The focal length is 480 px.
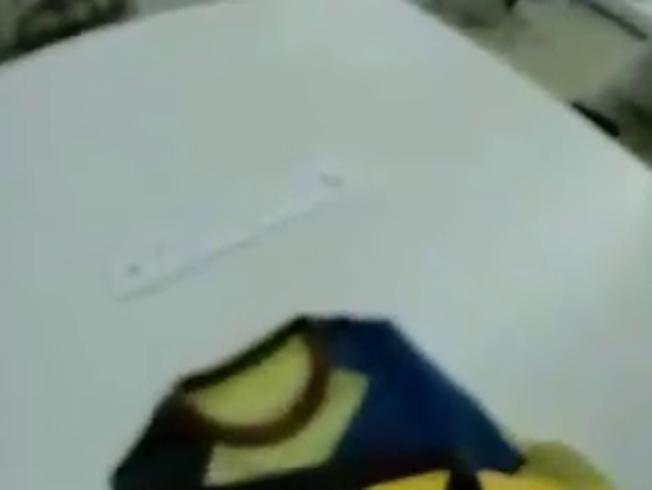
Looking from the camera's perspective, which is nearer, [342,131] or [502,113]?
[342,131]

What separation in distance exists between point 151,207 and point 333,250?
7.92 inches

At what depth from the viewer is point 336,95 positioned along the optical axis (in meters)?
0.655

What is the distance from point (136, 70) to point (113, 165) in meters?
0.227

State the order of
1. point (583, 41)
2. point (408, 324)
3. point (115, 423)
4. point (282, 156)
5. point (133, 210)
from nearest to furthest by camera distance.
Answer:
point (115, 423)
point (408, 324)
point (133, 210)
point (282, 156)
point (583, 41)

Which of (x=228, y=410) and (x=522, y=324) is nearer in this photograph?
(x=228, y=410)

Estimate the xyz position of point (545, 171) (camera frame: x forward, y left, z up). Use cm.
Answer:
(59.0, -29.0, 10.3)

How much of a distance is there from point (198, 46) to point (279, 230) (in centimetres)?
43.4

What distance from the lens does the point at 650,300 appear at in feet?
1.484

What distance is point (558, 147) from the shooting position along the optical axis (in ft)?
2.085

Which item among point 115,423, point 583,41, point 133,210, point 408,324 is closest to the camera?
point 115,423

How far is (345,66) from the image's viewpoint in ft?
2.353

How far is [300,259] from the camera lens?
1.494ft

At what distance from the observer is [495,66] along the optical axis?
79.5 centimetres

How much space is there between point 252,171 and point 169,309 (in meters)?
0.191

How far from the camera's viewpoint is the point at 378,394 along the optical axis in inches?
13.99

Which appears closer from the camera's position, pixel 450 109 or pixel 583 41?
pixel 450 109

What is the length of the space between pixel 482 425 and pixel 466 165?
34.8 centimetres

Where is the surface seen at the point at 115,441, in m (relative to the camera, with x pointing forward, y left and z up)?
(0.325, 0.173, -0.143)

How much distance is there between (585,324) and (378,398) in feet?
0.772

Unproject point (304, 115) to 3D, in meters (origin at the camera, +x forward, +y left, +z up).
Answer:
(0.614, 0.033, 0.168)

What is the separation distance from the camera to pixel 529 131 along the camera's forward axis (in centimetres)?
65.3

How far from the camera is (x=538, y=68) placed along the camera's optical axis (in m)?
2.518
